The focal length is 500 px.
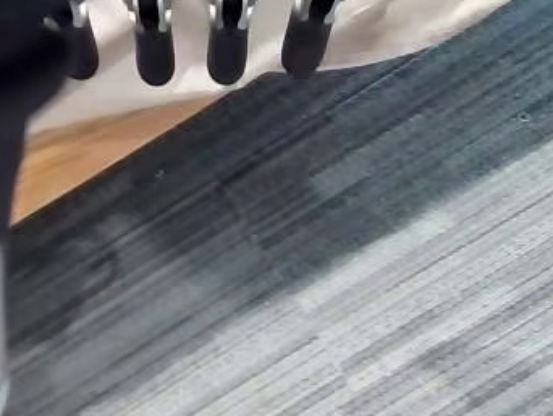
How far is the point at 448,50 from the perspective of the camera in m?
0.685

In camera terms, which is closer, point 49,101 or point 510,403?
point 49,101

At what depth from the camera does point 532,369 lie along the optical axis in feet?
1.864

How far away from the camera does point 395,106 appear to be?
67.0 cm

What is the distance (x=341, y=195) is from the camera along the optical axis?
64.1 cm

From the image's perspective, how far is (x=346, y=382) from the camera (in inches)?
22.84

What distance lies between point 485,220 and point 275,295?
25.5cm

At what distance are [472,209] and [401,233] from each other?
3.33 inches

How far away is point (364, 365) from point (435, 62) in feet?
1.291

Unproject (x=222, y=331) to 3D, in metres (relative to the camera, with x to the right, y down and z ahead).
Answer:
(-0.066, 0.147, 0.608)

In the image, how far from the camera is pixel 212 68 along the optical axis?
0.188m

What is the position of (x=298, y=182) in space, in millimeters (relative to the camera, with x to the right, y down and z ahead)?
(27, -34, 653)

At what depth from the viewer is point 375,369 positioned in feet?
1.907

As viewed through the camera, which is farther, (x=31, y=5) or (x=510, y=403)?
(x=510, y=403)

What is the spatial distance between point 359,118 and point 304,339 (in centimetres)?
28.7

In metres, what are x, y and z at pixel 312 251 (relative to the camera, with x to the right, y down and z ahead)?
(0.043, 0.052, 0.624)

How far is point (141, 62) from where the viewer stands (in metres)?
0.189

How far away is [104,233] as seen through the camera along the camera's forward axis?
664 millimetres

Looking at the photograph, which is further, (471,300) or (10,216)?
(471,300)

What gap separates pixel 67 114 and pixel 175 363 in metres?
0.400

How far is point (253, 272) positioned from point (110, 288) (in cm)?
18.7
